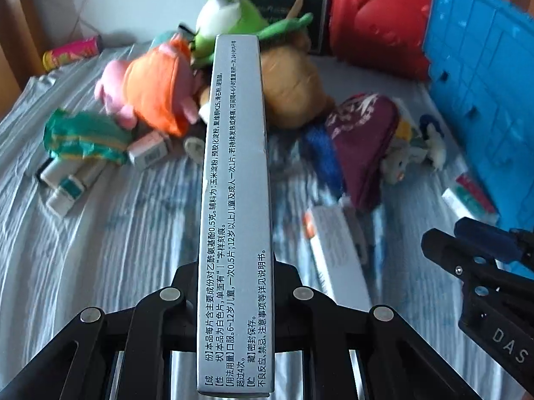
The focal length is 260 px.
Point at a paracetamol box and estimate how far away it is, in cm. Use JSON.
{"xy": [235, 321], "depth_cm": 6.2}
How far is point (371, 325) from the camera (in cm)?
6.2
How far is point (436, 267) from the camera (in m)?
0.249
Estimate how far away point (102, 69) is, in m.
0.611
